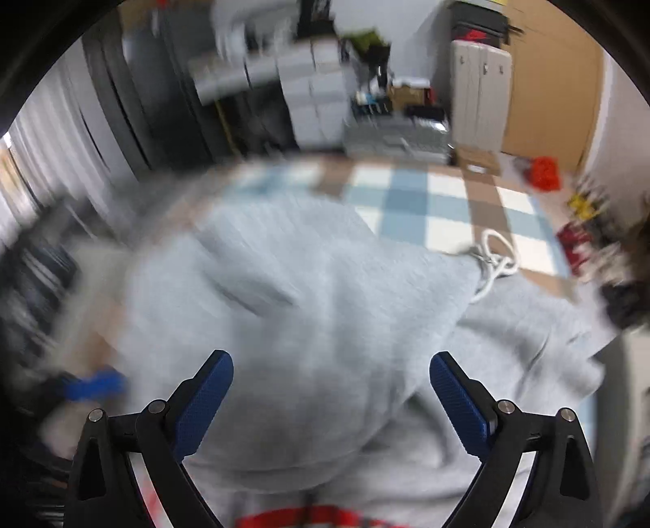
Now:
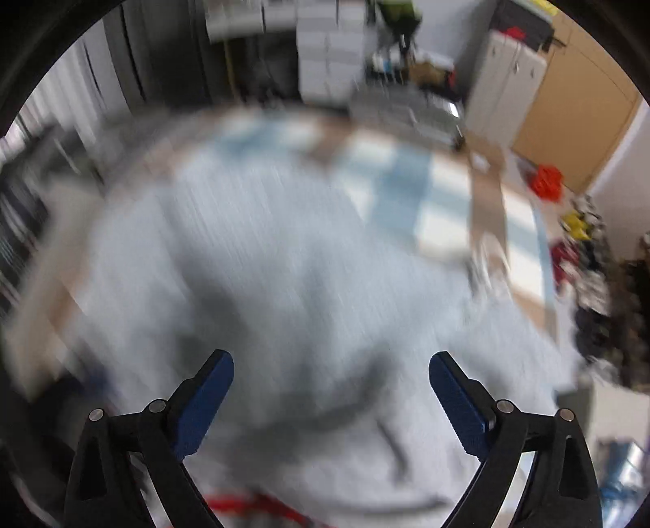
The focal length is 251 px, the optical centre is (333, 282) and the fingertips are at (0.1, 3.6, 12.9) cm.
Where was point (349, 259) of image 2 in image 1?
[369, 264]
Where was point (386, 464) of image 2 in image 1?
[431, 447]
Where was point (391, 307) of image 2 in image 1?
[413, 299]
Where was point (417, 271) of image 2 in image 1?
[431, 266]
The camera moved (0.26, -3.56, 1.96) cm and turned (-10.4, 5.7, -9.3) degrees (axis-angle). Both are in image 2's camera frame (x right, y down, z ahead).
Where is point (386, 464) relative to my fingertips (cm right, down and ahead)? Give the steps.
Same point in image 1: (431, 447)
Lens distortion: too large to triangulate
Depth ~ 14.0 cm
Right of the camera ~ 3.8 cm
Down from the camera ~ 12.9 cm
From the fingertips = (right, down, depth) - fingertips = (3.8, 12.9, 14.0) - (0.1, 3.6, 12.9) = (3.7, 9.3, 1.1) cm
Between the fingers? no
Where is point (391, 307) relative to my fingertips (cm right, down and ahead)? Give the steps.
Same point in image 1: (413, 299)
Lens distortion: small
With the camera's turn undone = (413, 299) rotated by (10.4, -5.7, 9.3) degrees = (386, 264)
Disparity in y = 264 - 307 = -43 px
Pixels from centre = 264 - 282 = -18 px
Depth = (focal length * move down - pixels from centre * move ahead) / disparity = (251 * (-3.56) - (-18) * 1.96) / (-43) = (-893.56 - (-35.28)) / (-43) = -858.28 / (-43) = 20.0 cm
Right of the camera = (x - centre x) * depth / focal length = (391 - 333) * 20.0 / 251 = 4.6 cm
Down from the camera = (y - centre y) * depth / focal length = (307 - 282) * 20.0 / 251 = 2.0 cm
From the fingertips = (right, down, depth) - fingertips = (4.6, 2.0, 20.0) - (0.1, 3.6, 12.9) = (4.5, -1.6, 7.1) cm
Between the fingers? no
